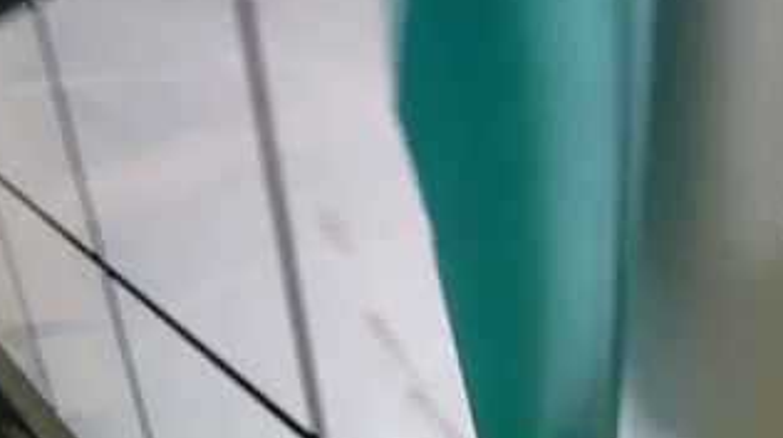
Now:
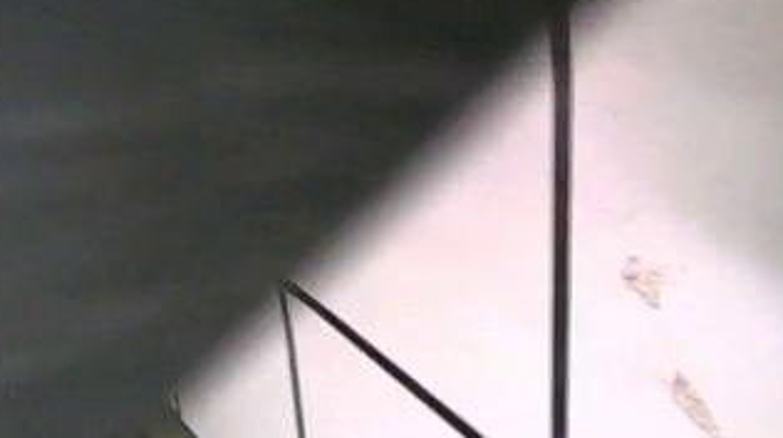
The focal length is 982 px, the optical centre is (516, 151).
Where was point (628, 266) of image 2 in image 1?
[320, 216]
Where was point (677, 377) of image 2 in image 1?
[372, 314]
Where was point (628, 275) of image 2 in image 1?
[322, 225]
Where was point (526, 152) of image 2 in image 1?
[238, 121]
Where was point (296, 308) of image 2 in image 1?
[116, 292]
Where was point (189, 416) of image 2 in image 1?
[63, 411]
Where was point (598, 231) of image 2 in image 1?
[297, 187]
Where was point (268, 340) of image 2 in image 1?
[104, 326]
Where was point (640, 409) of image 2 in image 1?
[354, 348]
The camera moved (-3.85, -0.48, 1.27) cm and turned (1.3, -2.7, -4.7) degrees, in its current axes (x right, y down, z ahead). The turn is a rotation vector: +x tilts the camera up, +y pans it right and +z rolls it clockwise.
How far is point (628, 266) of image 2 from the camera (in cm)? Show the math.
Same point in image 1: (320, 216)
Lens distortion: small
With the camera's turn undone = (320, 216) rotated by (-1.3, 2.7, 4.7) degrees = (362, 223)
Shift in x = 362 − 628 = -266 px
Pixels from centre = 362 − 516 = -154 px
Depth = (focal length × move right − pixels from centre × move ahead) / shift = (982 × (-3.85) − (-154) × 1.27) / (-266) = (-3780.7 − (-195.58)) / (-266) = -3585.12 / (-266) = 13.5 cm
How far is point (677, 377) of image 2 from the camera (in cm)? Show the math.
Same point in image 1: (372, 314)
Lens distortion: small
With the camera's turn undone = (372, 314) rotated by (-1.3, 2.7, 4.7) degrees = (405, 325)
Shift in x = 405 − 677 = -272 px
Pixels from centre = 405 − 516 = -111 px
Depth = (focal length × move right − pixels from centre × move ahead) / shift = (982 × (-3.85) − (-111) × 1.27) / (-272) = (-3780.7 − (-140.97)) / (-272) = -3639.73 / (-272) = 13.4 cm
